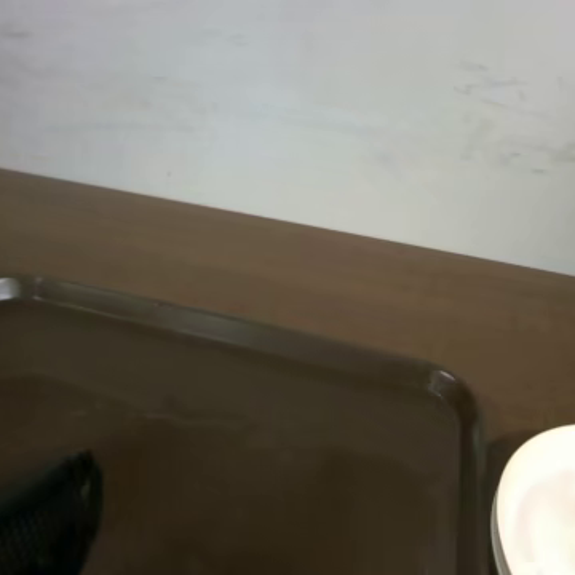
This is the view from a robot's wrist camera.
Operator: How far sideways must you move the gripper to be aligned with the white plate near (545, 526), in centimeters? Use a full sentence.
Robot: Lining my fingers up with the white plate near (545, 526) takes a sideways move of 10.8 cm right.
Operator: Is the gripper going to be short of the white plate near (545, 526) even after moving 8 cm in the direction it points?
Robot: yes
